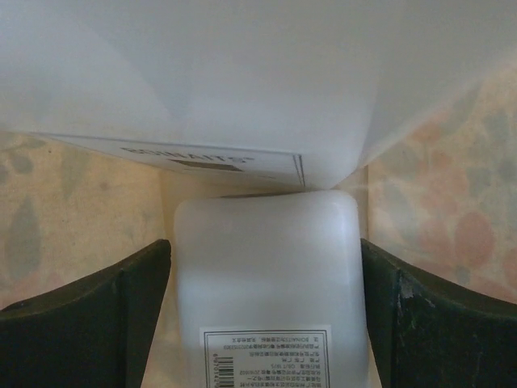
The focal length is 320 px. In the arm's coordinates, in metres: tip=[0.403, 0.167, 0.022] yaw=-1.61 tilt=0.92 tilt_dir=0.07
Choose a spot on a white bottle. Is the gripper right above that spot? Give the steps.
White bottle: pixel (271, 299)
Spot straight below the gripper: (261, 231)
Gap right in the picture ~ 0.008 m
Gap up in the picture ~ -0.024 m
Picture right, in the arm's axes = (cos(yaw), sin(yaw)) = (cos(-1.61), sin(-1.61)) = (-0.039, -0.999)
Picture up, in the arm's axes = (-sin(yaw), cos(yaw)) = (0.999, -0.039)
Move = gap right * picture right + gap up * picture up = 0.008 * (-0.039, -0.999) + (-0.024) * (0.999, -0.039) = (-0.024, -0.007) m
New position = tip + move = (0.403, 0.167) + (-0.024, -0.007) = (0.379, 0.160) m
Distance to move = sqrt((-0.024)**2 + (-0.007)**2) = 0.025 m
Lined up (within 0.02 m)? 0.025 >= 0.02, so no
